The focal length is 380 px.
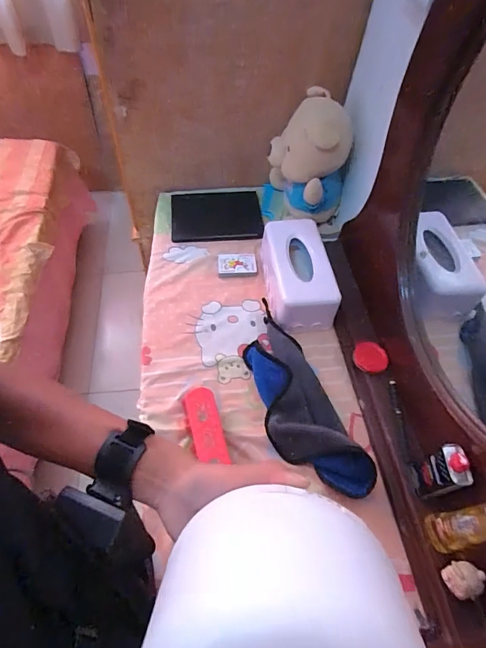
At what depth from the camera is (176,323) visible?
0.824 metres

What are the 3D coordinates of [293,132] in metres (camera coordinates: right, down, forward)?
(0.105, -0.413, 0.805)

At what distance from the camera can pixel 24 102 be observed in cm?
156.1

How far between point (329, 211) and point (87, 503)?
0.809m

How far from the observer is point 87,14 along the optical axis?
702 millimetres

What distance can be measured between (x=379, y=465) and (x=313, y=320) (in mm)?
283

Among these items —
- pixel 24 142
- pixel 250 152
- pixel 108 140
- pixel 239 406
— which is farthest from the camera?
pixel 108 140

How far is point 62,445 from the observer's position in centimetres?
34.1

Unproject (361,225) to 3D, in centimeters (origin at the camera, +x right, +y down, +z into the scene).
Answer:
(25.7, -21.9, 84.8)

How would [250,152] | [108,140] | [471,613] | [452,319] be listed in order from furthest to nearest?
1. [108,140]
2. [250,152]
3. [452,319]
4. [471,613]

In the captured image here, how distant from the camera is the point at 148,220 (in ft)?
3.753

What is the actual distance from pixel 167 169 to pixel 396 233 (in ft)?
2.273

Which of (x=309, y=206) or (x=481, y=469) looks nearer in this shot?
(x=481, y=469)

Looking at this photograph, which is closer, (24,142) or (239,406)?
(239,406)

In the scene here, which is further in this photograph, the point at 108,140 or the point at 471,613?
the point at 108,140

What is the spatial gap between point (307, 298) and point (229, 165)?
55.1cm

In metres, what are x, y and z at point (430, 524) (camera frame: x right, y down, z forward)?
(0.271, 0.290, 0.606)

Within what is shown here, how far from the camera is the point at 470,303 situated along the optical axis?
788 mm

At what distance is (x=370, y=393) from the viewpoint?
0.753 m

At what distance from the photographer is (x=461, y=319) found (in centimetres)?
84.6

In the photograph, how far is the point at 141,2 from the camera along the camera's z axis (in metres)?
0.680

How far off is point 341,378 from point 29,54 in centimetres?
170.5

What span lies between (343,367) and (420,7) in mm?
606
